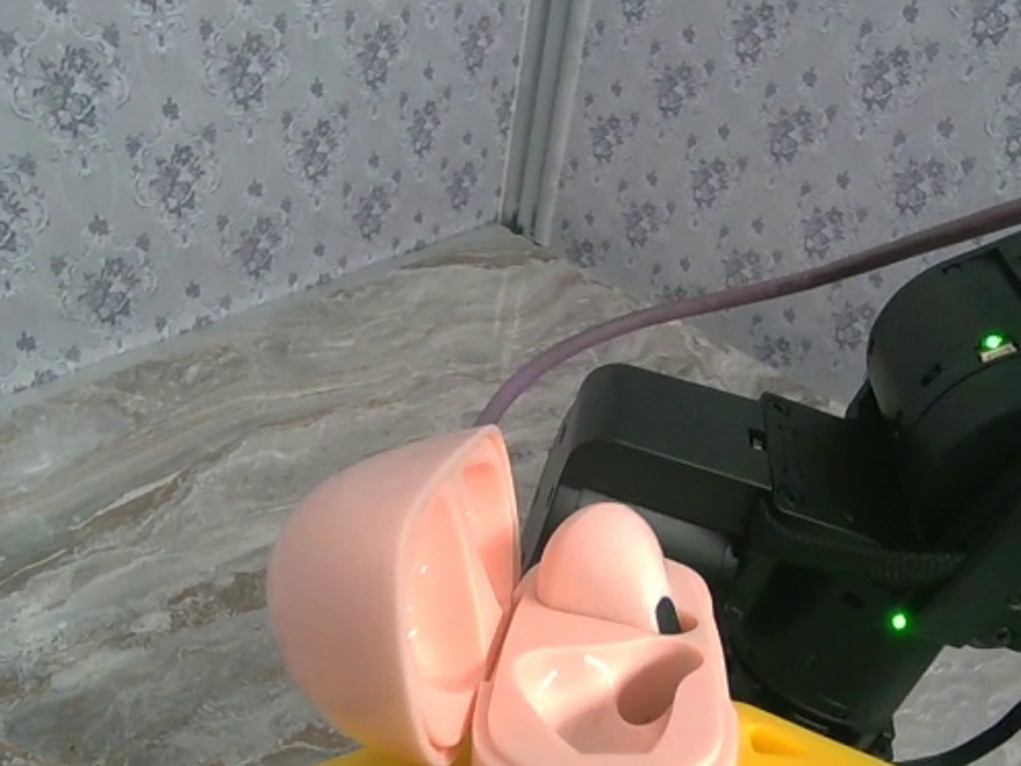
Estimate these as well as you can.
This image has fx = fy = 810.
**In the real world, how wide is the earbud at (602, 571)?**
approx. 0.012 m

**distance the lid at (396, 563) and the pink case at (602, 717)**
approx. 0.024 m

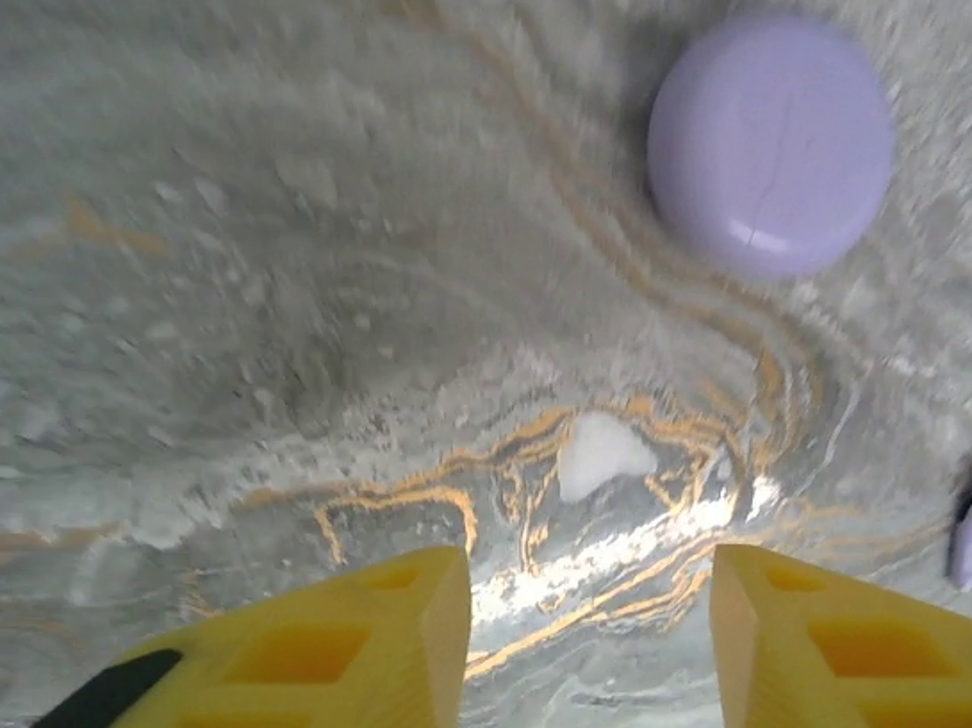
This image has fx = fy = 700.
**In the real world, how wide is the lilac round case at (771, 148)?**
approx. 0.048 m

